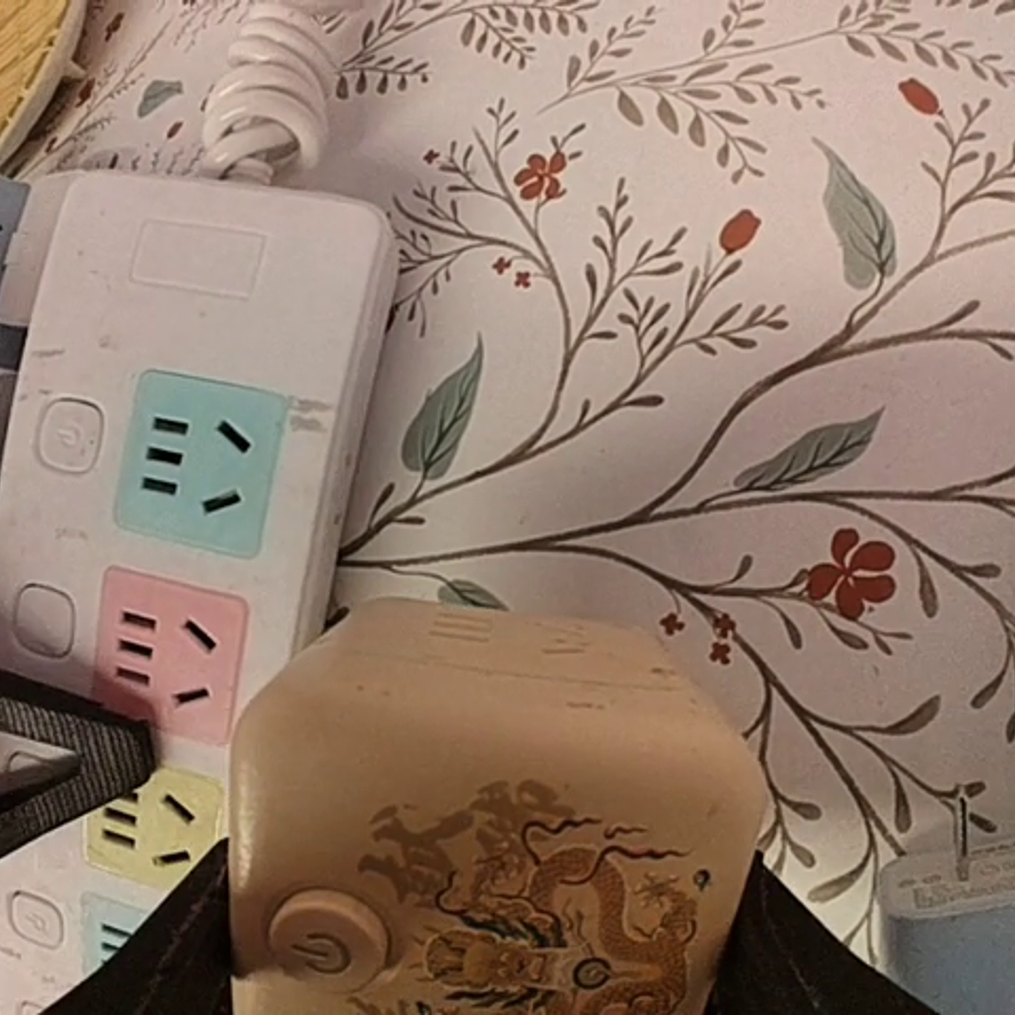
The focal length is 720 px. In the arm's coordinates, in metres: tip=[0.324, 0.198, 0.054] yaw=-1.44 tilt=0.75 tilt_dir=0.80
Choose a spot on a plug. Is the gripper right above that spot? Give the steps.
Plug: at (999, 929)
Spot straight below the gripper: (474, 872)
Offset right in the picture ≈ 0.076 m
Offset up in the picture ≈ -0.015 m
Picture right, in the arm's axes = (cos(yaw), sin(yaw)) = (cos(-1.44), sin(-1.44)) = (0.130, -0.991)
Picture up, in the arm's axes = (-sin(yaw), cos(yaw)) = (0.991, 0.130)
Move = offset right × picture right + offset up × picture up = 0.076 × (0.130, -0.991) + (-0.015) × (0.991, 0.130) = (-0.005, -0.077) m
Goal = tip + move = (0.324, 0.198) + (-0.005, -0.077) = (0.319, 0.121) m
Length of the move = √((-0.005)² + (-0.077)²) = 0.077 m
Lined up (within 0.02 m)? 0.077 ≥ 0.02, so no
